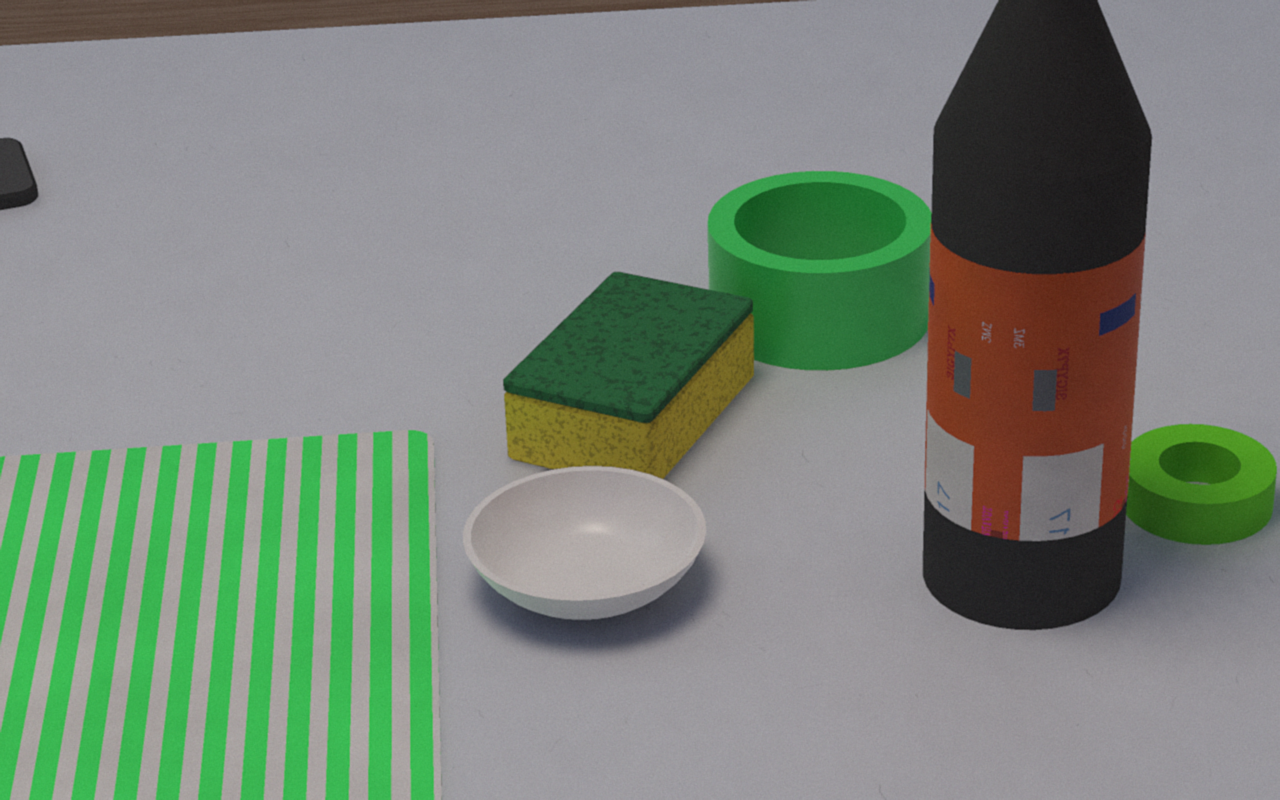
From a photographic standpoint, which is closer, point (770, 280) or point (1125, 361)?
point (1125, 361)

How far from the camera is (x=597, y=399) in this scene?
1.113 m

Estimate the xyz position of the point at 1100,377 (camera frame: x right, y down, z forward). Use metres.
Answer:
(0.163, -0.008, 0.985)

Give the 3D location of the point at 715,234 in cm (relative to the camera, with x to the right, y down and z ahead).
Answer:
(3.3, -7.2, 121.4)

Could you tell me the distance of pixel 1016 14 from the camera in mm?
937

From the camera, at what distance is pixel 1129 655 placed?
1.018 meters

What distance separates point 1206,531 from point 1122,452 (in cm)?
8.2

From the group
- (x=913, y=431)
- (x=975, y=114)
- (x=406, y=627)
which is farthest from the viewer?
(x=913, y=431)

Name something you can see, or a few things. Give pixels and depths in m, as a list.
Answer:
- bowl (584, 540): 1.087 m
- sponge (630, 376): 1.128 m

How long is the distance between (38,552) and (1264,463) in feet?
1.591

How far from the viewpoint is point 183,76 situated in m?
1.498

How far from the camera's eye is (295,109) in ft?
4.778

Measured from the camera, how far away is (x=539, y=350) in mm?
1148

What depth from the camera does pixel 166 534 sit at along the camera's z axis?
1105 mm

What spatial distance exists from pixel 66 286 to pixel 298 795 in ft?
1.351

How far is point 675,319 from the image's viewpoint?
1.168 m

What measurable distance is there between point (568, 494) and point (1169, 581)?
0.235 meters

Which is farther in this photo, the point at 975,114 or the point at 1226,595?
the point at 1226,595
